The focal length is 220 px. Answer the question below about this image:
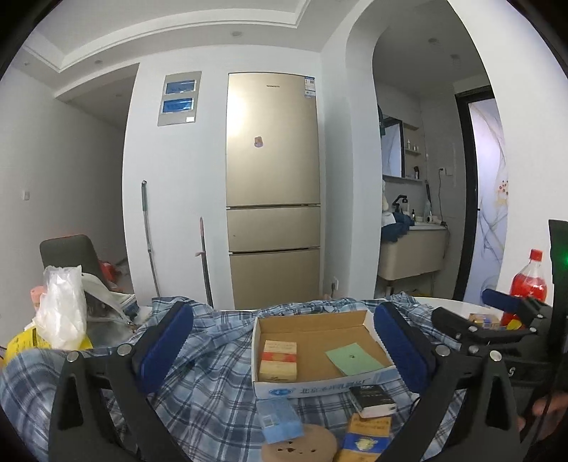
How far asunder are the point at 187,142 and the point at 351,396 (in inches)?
70.29

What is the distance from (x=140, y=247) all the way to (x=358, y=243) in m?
1.70

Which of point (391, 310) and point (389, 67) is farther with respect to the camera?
point (389, 67)

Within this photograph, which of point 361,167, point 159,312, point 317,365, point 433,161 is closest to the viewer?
point 317,365

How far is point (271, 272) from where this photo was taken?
1.25m

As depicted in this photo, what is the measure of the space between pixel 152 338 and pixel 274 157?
3.850 feet

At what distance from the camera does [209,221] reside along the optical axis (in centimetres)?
160.9

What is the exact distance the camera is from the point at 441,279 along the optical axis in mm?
1827

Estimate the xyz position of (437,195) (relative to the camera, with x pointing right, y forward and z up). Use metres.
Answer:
(1.597, 1.840, 0.464)

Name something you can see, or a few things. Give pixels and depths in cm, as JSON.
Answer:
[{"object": "red-and-cream pack", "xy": [279, 359], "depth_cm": 31.4}, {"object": "plaid shirt", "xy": [213, 391], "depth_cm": 25.1}, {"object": "light-blue pack", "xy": [280, 419], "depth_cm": 18.0}]

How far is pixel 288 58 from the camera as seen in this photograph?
1.48 meters

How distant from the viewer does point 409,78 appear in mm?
1488

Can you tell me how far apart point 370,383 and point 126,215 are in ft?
6.26

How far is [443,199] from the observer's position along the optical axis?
175.6cm

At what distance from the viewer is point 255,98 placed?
104.6cm

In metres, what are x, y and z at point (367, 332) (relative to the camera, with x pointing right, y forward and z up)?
(0.177, 0.412, -0.197)

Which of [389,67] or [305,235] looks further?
[389,67]

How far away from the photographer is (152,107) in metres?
1.33
